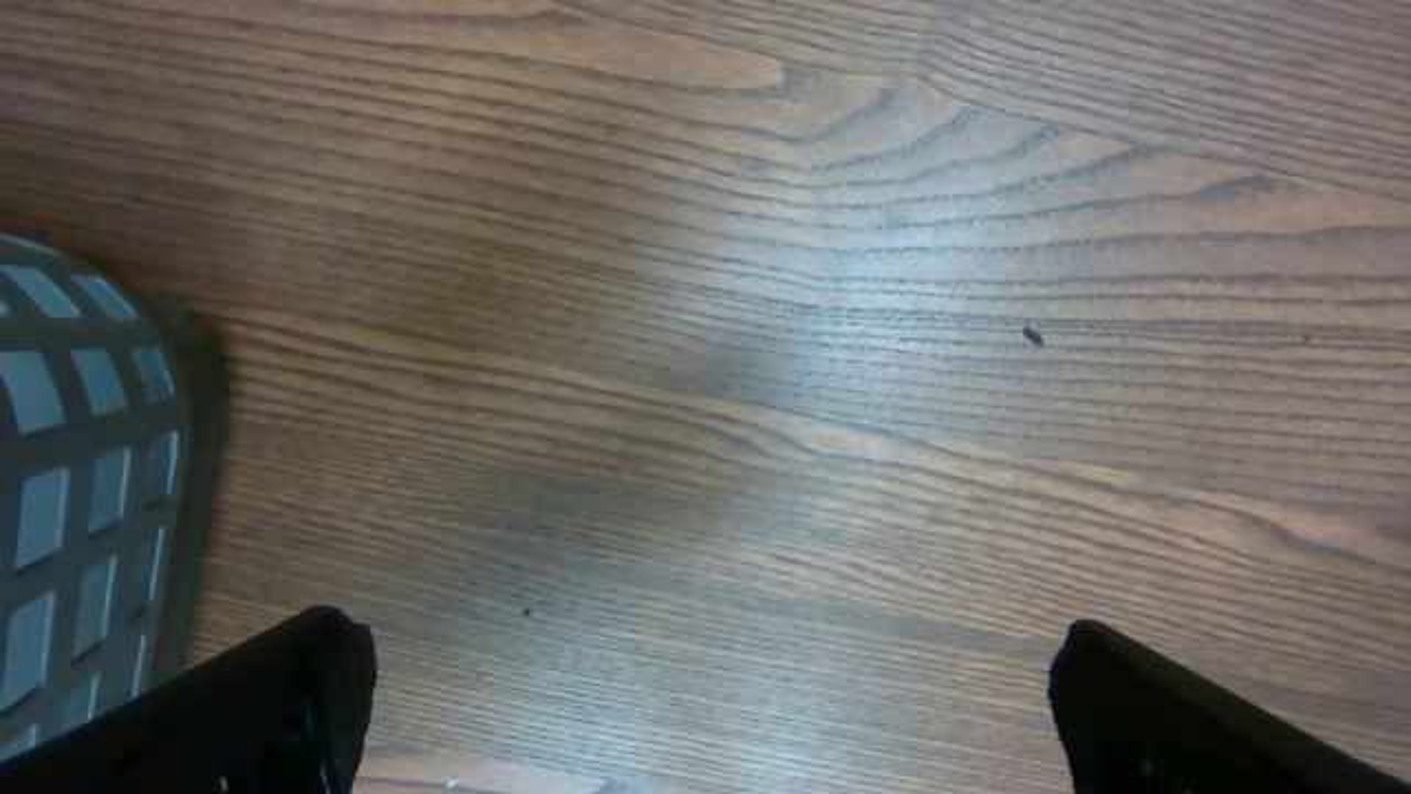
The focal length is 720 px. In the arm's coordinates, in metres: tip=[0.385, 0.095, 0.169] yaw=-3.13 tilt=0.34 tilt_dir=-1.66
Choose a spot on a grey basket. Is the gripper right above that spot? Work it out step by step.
Grey basket: pixel (100, 422)
Where the gripper would land: (689, 433)
Error right in the image ≈ -0.152 m
Error up in the image ≈ 0.016 m
Image right, in the arm's axes = (cos(yaw), sin(yaw)) = (cos(-3.13), sin(-3.13)) = (-1.000, -0.012)
Image up, in the arm's axes = (-sin(yaw), cos(yaw)) = (0.012, -1.000)
Move = error right · image right + error up · image up = -0.152 · (-1.000, -0.012) + 0.016 · (0.012, -1.000) = (0.152, -0.014) m
Goal = tip + move = (0.385, 0.095) + (0.152, -0.014) = (0.537, 0.081) m
Length of the move = √(0.152² + (-0.014)²) = 0.153 m
Lined up (within 0.02 m)? 0.153 ≥ 0.02, so no
